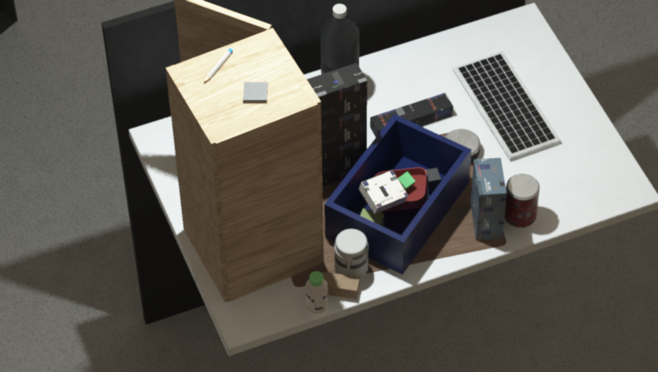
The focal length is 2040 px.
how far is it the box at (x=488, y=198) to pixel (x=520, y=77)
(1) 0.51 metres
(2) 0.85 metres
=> 1
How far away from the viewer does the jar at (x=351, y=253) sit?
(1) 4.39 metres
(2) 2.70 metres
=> 1
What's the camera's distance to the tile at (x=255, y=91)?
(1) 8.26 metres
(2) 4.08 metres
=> 2
